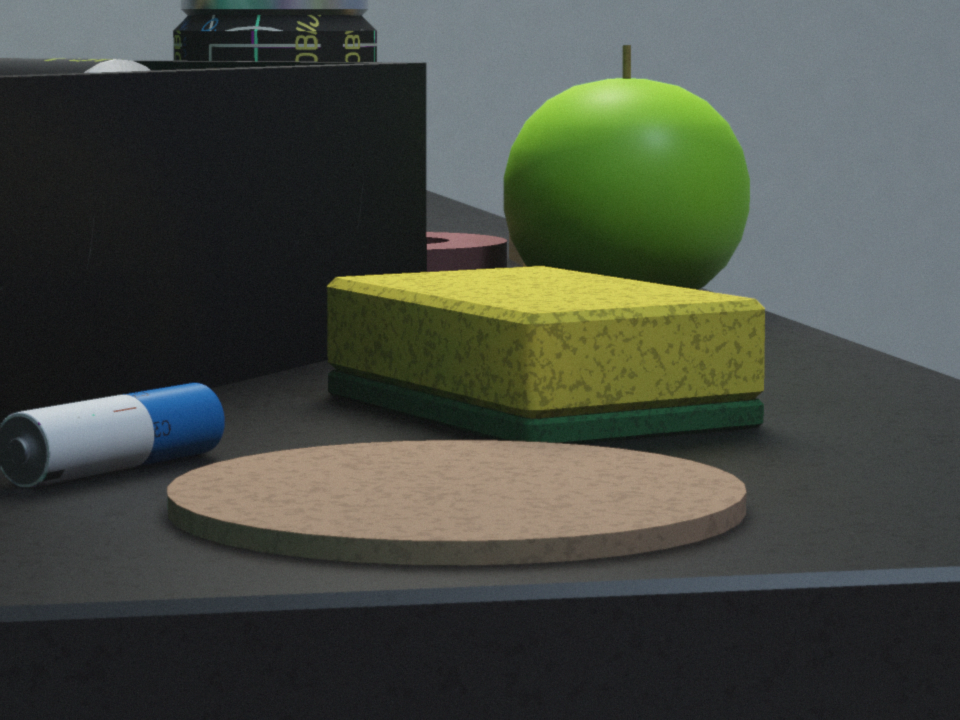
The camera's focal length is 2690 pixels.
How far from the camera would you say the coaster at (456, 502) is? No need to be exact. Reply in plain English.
The photo places the coaster at (456, 502) at a depth of 465 mm.
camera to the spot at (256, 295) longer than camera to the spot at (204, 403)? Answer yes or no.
Yes.
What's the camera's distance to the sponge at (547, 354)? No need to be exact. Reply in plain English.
The sponge at (547, 354) sits 547 mm from the camera.
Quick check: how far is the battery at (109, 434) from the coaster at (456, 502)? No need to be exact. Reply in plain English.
A straight line from the battery at (109, 434) to the coaster at (456, 502) would be 81 mm long.
